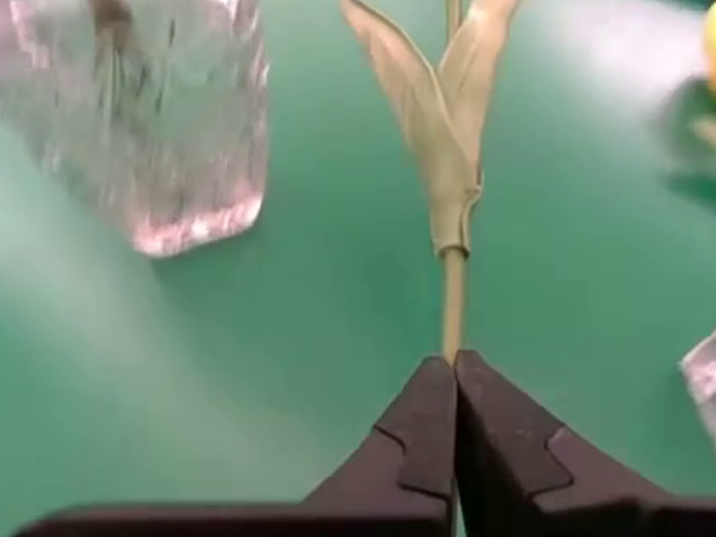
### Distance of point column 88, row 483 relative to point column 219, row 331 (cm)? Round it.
Straight line: 6 cm.

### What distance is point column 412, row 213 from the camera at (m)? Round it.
0.22 m from the camera.

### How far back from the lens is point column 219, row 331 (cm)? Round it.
Somewhere near 19 cm.

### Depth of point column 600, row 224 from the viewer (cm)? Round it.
The depth is 21 cm.

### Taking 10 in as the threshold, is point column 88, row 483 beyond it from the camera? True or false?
False

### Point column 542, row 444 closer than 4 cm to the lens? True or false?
False

